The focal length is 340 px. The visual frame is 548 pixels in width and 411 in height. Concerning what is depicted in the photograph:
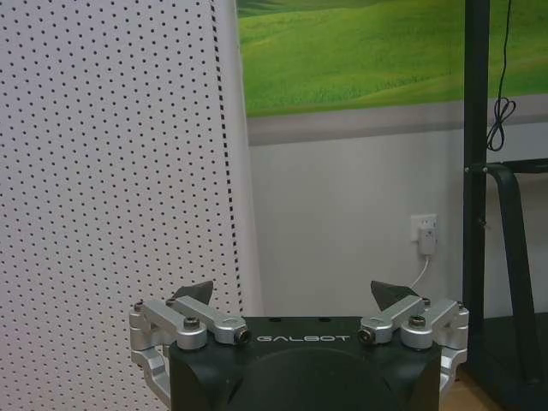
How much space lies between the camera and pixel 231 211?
20.47 inches

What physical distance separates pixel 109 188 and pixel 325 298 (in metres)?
0.783

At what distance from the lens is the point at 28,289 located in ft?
1.706

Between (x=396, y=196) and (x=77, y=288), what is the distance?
34.55 inches

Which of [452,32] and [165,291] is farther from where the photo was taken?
[452,32]

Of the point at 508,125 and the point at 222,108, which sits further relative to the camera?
the point at 508,125

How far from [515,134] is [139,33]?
1078 mm

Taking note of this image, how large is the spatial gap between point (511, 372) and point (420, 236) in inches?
15.97

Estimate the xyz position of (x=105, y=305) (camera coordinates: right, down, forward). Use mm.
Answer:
(-266, 147, 526)

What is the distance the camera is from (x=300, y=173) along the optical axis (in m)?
1.030

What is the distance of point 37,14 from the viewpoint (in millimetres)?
462

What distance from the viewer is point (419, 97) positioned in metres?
1.003

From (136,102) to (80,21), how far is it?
129mm

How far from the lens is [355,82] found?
991mm

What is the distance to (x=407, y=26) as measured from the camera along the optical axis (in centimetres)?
97.1

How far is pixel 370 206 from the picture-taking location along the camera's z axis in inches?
41.34

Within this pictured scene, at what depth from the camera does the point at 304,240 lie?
106.1 centimetres

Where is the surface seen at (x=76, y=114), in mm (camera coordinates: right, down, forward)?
(-286, -140, 482)

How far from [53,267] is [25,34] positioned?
33.6cm

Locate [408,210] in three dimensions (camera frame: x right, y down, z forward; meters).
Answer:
(0.413, -0.003, 1.054)

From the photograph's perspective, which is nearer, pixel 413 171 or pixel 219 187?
pixel 219 187
